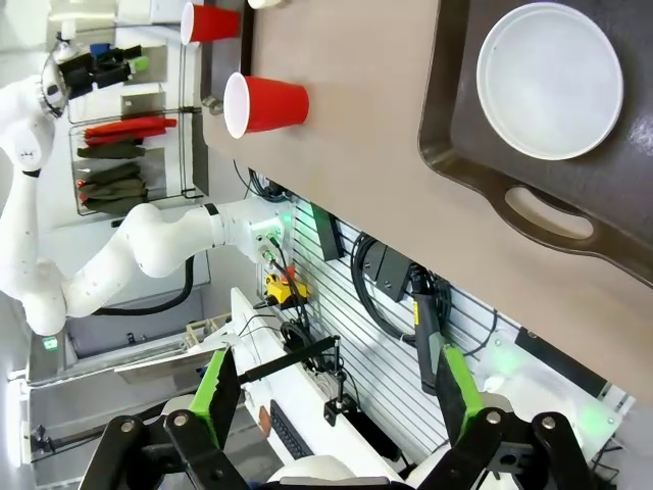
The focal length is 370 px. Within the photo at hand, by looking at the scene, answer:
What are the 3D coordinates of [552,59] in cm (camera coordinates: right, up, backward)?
(17.0, 14.9, -22.2)

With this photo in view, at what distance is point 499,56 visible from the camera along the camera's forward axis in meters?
0.23

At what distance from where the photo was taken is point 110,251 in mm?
770

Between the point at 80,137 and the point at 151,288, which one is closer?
the point at 80,137

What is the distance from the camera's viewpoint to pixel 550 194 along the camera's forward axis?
269 millimetres

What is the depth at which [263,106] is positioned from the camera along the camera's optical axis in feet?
1.58

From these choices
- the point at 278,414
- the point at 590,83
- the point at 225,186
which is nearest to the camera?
the point at 590,83

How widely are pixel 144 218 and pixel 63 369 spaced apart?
356.1 cm

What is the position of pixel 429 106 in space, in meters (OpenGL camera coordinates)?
(0.092, 0.139, -0.325)

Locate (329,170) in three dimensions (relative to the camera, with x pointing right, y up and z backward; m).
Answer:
(-0.004, 0.119, -0.526)

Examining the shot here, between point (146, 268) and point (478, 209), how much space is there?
739mm

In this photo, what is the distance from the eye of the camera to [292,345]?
97.8 centimetres

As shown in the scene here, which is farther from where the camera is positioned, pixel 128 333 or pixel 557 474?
pixel 128 333

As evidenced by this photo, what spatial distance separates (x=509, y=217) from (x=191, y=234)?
75.4 centimetres

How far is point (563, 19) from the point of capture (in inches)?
7.20

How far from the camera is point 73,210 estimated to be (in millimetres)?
3399

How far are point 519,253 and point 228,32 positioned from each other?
2.252 ft

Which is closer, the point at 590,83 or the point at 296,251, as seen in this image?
the point at 590,83

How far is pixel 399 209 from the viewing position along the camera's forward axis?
16.77 inches

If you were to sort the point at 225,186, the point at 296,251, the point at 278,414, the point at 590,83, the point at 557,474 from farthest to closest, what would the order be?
1. the point at 225,186
2. the point at 278,414
3. the point at 296,251
4. the point at 590,83
5. the point at 557,474

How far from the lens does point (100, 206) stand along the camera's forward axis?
3.42 metres

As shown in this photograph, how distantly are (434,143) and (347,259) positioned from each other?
467mm

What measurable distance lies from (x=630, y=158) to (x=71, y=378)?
3.92m
